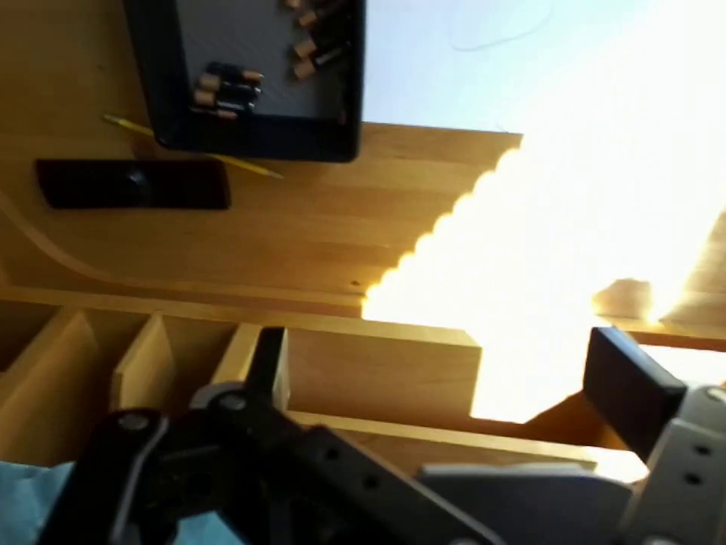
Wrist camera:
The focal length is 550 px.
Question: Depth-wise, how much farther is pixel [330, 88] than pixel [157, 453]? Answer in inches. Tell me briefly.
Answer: The camera's distance to pixel [330, 88] is greater than its distance to pixel [157, 453] by 13.9 inches.

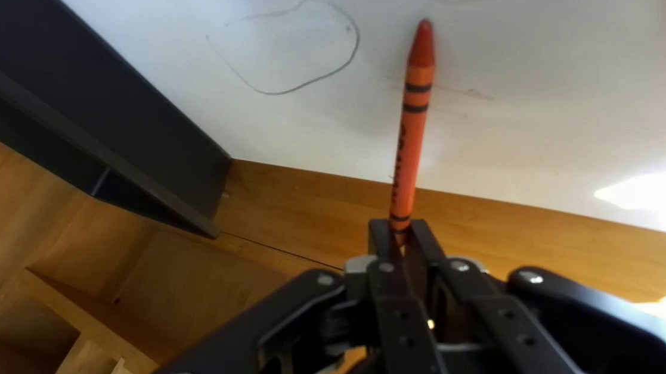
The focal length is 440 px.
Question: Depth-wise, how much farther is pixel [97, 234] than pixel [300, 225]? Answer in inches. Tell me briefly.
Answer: The camera's distance to pixel [97, 234] is greater than its distance to pixel [300, 225] by 10.2 inches.

